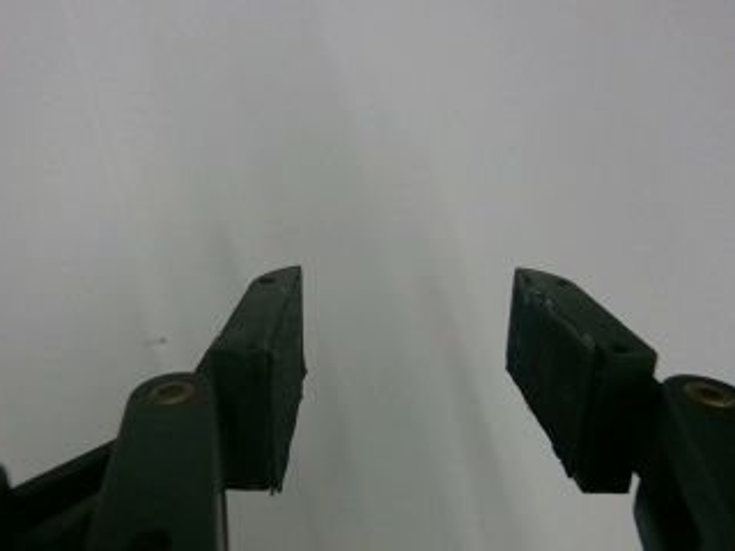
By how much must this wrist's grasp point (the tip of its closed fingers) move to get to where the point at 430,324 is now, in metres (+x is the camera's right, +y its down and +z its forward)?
(0.015, 0.012, 0.073)

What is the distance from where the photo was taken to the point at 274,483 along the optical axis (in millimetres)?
76

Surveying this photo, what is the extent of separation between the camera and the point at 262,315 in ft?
0.27

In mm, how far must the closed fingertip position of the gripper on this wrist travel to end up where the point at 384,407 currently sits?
73

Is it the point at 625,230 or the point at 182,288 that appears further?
the point at 625,230

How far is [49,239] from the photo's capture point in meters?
0.14

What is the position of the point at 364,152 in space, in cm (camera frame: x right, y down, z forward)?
(-0.1, -4.6, 18.6)

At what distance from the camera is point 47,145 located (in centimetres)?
14.5

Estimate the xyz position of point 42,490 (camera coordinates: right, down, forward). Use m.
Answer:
(-0.040, 0.026, 0.060)

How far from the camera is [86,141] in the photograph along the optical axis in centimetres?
14.9

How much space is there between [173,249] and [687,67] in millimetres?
291

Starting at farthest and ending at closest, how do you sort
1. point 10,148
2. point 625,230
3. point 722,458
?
point 625,230 → point 10,148 → point 722,458

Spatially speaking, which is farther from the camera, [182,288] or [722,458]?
[182,288]

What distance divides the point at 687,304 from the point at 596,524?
0.386 feet

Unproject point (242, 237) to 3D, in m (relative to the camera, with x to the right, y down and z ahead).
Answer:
(-0.041, -0.012, 0.163)

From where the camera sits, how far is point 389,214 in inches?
7.34

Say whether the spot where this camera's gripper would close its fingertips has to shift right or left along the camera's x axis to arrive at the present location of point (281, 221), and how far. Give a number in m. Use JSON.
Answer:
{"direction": "left", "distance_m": 0.037}

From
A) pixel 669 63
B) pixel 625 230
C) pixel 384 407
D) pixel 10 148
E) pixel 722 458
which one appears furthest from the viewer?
pixel 669 63

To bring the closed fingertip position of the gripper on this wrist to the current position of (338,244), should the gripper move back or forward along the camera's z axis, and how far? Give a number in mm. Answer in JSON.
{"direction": "forward", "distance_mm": 64}

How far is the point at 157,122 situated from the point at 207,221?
3.5 centimetres

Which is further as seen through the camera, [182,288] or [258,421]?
[182,288]

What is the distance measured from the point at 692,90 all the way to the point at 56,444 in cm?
33.6

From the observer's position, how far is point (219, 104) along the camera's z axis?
0.17 m

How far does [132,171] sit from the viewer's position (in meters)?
0.15

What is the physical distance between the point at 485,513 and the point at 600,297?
0.349 ft

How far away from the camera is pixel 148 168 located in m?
0.15

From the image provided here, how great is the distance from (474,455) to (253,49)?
0.17 meters
